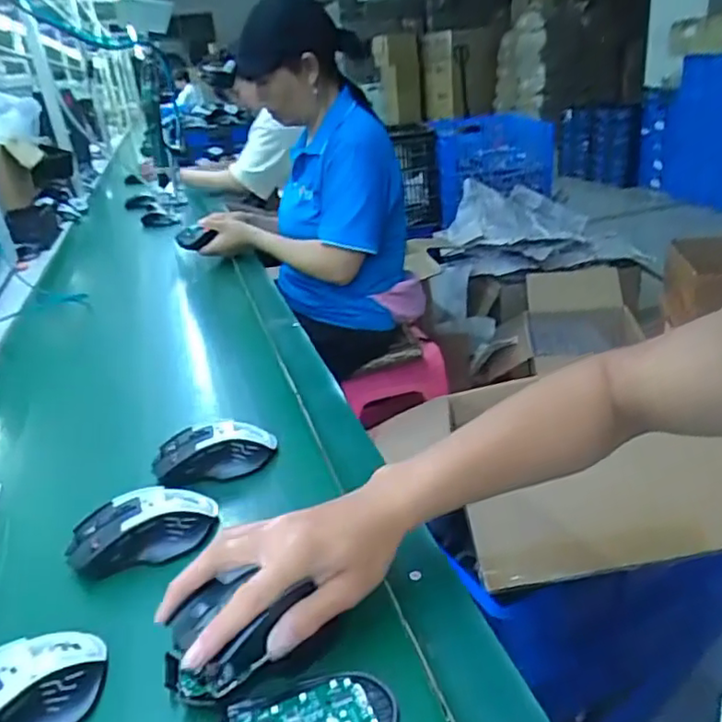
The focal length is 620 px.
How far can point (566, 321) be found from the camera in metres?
1.872

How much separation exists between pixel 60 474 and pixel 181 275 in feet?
1.860

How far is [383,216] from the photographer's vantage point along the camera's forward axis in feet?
3.872

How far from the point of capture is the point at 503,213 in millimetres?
2271

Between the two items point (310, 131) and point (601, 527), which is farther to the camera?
point (310, 131)

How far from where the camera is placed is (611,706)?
936 mm

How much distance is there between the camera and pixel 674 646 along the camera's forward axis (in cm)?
100.2

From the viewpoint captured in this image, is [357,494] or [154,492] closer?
[357,494]

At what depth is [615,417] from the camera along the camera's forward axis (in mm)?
460

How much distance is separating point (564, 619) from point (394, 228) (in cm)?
75.8

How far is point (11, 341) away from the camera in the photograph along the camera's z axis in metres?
1.215

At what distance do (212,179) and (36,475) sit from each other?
1039 millimetres

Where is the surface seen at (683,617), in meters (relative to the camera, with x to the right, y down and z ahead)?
(0.526, 0.418, 1.002)

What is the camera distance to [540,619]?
816 millimetres

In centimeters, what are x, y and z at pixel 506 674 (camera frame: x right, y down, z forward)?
(8.9, 19.1, 37.6)

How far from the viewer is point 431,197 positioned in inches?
104.16

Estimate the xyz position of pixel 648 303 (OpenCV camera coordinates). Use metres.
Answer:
(1.142, -0.228, 2.440)

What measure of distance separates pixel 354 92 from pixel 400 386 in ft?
2.012

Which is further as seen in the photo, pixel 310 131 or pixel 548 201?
pixel 548 201

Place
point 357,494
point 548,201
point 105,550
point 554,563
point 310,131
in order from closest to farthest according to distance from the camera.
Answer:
point 357,494 → point 105,550 → point 554,563 → point 310,131 → point 548,201

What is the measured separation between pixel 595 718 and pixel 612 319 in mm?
1243

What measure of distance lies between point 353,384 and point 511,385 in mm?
382

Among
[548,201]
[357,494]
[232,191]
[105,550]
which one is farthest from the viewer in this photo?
[548,201]
